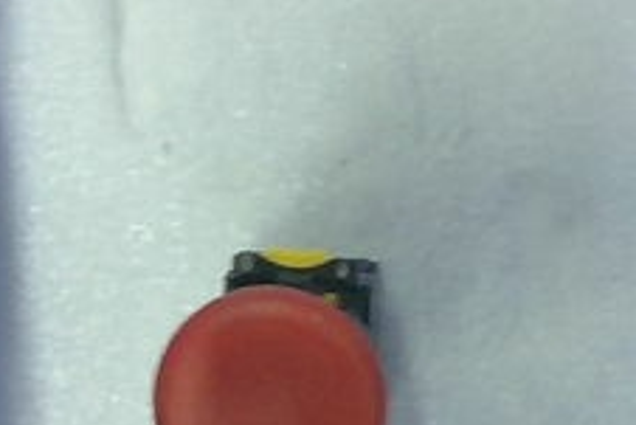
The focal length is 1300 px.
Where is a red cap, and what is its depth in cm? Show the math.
Position in the image: (274, 398)
Edge pixels: (156, 402), (384, 402)
Size in the image = 384 − 156 = 228 px
Actual size ≈ 3.7 cm
Distance from the camera = focal length × actual size ÷ size in the image = 1300 × 3.7 ÷ 228 = 21.1 cm
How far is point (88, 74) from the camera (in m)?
0.274
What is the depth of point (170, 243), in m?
0.277
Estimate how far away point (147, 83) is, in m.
0.275
